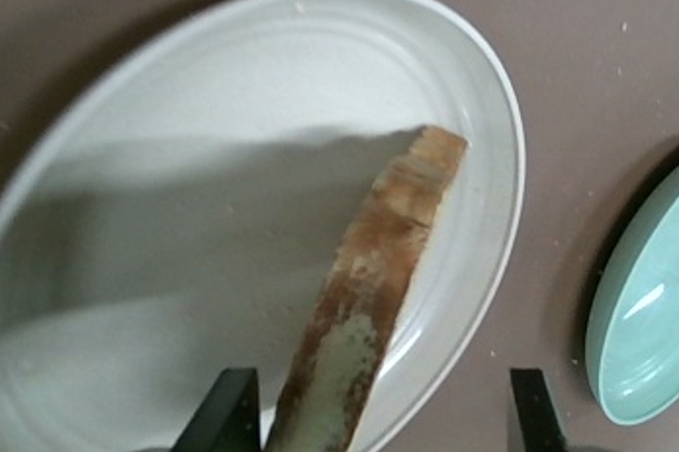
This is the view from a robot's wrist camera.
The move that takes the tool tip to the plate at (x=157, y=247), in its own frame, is 73 millimeters to the left, 18 millimeters up and 67 millimeters forward.
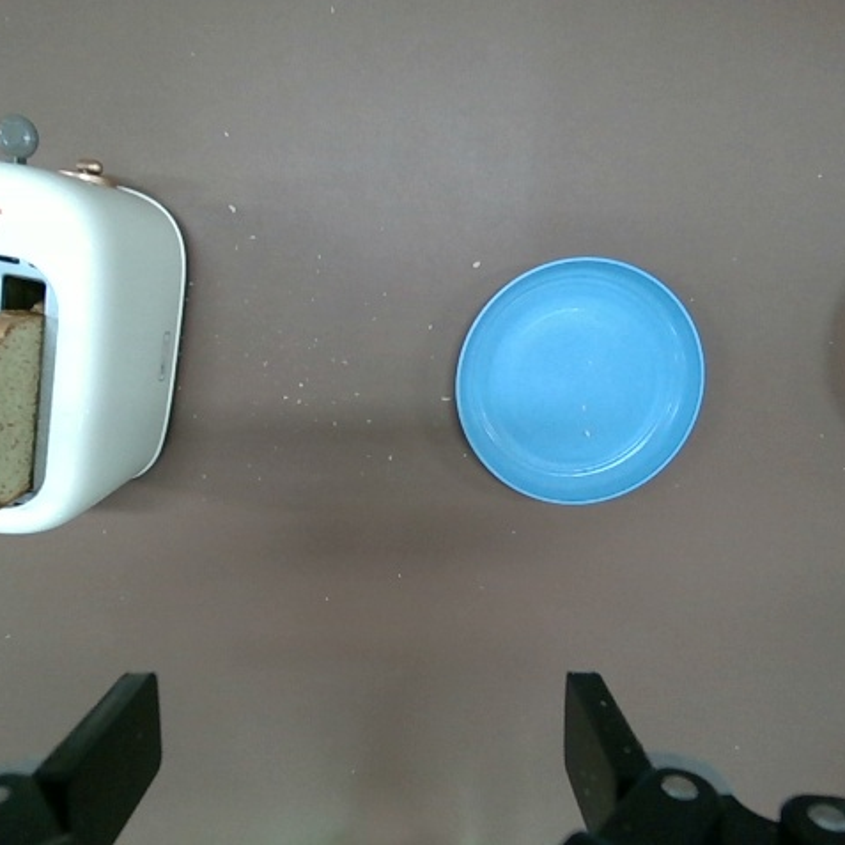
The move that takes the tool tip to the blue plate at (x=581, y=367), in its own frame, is 152 millimeters to the right, 76 millimeters up and 405 millimeters forward.
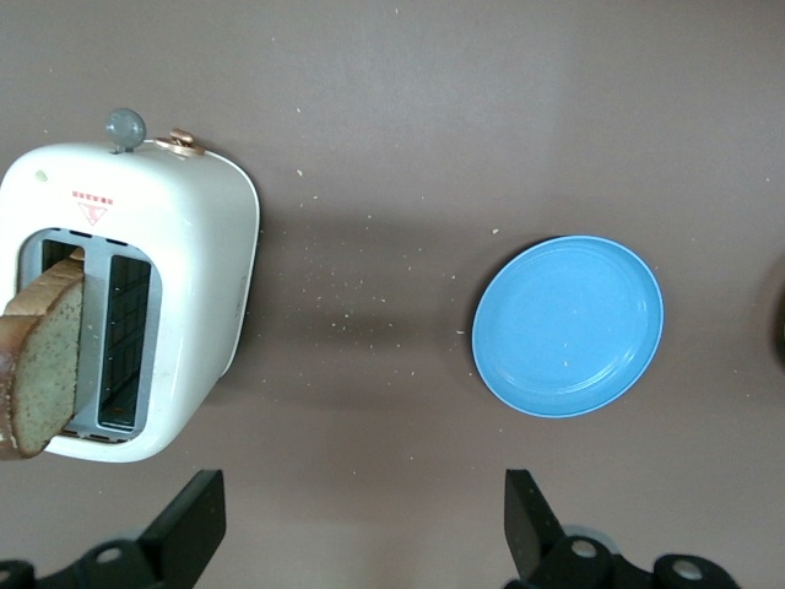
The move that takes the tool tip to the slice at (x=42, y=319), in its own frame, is 190 millimeters to the left, 42 millimeters up and 106 millimeters forward.
